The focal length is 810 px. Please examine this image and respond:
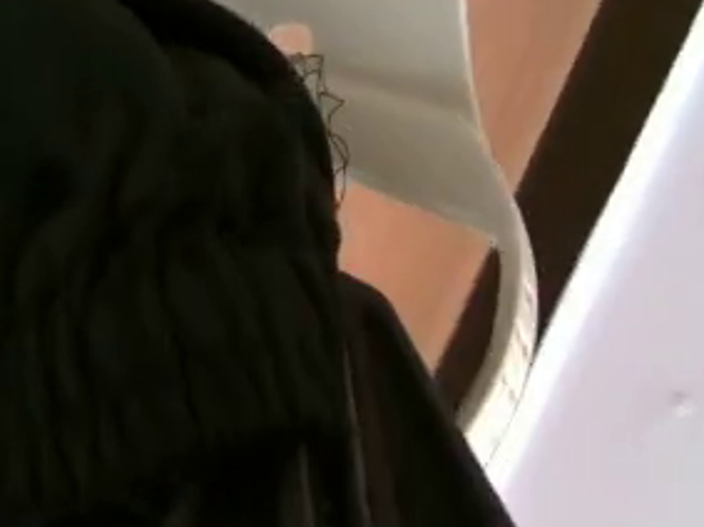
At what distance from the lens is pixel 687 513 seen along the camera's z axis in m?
0.55

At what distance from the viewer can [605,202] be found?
67.5 centimetres

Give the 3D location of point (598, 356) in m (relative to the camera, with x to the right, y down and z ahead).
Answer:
(0.183, 0.071, 0.634)

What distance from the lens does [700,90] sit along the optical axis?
2.138 ft

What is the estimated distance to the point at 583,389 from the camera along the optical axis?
63.3cm

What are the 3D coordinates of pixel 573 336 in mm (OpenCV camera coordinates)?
(170, 58, 655)

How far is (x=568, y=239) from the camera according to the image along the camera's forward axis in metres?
0.69

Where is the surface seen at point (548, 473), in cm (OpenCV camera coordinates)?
(14.8, 16.0, 62.9)

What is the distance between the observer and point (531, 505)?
2.058 ft

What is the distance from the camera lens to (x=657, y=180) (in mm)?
651

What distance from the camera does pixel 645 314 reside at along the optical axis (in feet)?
2.03

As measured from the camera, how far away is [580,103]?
71.9cm
